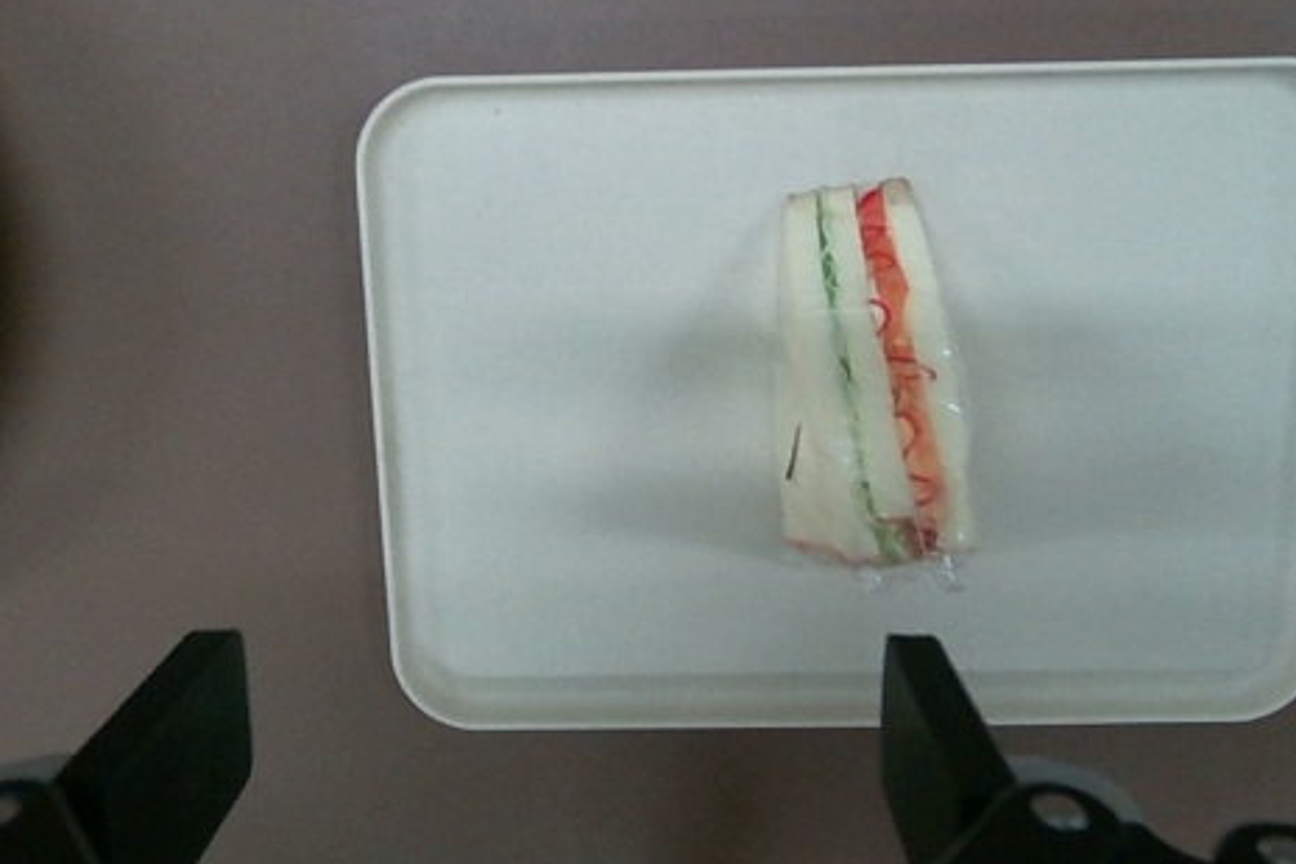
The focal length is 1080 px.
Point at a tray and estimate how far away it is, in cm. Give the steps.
Pixel: (567, 458)
Edge pixels: (860, 68), (875, 714)
Size in pixels = √((875 - 860)² + (714 - 68)²) = 646 px
Physical size ≈ 26.5 cm
Distance from the camera = focal length × physical size / size in pixels = 1080 × 26.5 / 646 = 44.3 cm
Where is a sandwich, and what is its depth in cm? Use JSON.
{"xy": [870, 374], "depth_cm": 36.2}
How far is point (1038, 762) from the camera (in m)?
0.456
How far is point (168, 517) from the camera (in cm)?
44.8
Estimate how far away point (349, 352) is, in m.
0.434
